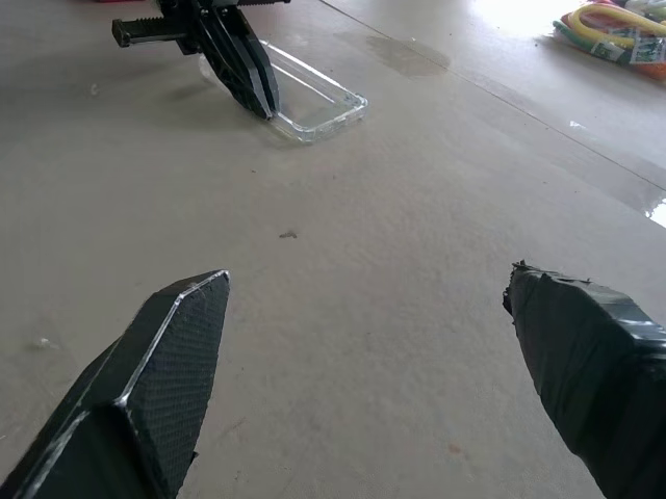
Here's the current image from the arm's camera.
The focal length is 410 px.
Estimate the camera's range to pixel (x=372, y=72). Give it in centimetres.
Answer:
Roughly 31.4 centimetres.
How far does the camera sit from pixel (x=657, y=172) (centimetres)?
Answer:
It's 25.7 centimetres away.
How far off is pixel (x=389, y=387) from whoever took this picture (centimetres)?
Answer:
About 15.2 centimetres.
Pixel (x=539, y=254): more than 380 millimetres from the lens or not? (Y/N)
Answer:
N
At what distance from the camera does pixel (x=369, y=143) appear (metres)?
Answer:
I'd say 0.253 metres.
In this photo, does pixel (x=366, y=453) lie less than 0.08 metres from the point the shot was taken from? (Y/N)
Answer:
N
